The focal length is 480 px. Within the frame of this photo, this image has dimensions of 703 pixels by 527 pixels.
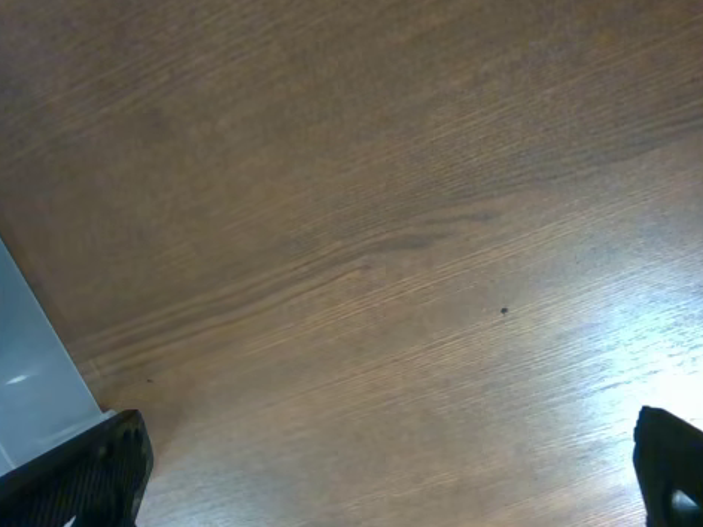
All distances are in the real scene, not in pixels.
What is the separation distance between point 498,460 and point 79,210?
14.70 inches

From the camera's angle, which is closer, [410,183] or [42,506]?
[42,506]

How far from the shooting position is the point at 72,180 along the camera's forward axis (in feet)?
1.22

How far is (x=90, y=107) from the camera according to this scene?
0.36 metres

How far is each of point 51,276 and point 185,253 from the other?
0.366ft

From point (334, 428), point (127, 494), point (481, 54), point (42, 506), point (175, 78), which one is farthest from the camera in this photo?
point (334, 428)

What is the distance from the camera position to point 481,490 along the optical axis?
376 mm

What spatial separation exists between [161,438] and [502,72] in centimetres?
38.3

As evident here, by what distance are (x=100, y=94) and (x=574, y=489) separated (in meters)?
0.46

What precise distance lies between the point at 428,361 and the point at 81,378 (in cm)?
27.9

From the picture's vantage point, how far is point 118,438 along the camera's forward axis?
0.289 feet

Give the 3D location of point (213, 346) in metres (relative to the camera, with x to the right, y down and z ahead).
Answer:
(-0.106, 0.064, 0.382)

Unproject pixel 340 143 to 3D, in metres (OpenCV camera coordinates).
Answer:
(-0.007, -0.084, 0.341)

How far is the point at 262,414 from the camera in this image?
38.8 centimetres

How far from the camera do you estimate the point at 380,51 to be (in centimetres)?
32.6

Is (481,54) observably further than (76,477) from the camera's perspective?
Yes

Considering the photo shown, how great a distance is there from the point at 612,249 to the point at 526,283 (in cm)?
6.5

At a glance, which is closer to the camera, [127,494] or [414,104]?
[127,494]

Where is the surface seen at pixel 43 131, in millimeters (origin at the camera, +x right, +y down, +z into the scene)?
(-226, -97, 367)

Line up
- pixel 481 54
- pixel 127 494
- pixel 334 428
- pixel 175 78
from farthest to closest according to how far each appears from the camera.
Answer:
pixel 334 428 > pixel 175 78 > pixel 481 54 > pixel 127 494

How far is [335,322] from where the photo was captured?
366 millimetres

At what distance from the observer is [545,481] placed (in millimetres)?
368

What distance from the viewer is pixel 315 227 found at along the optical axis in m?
0.35
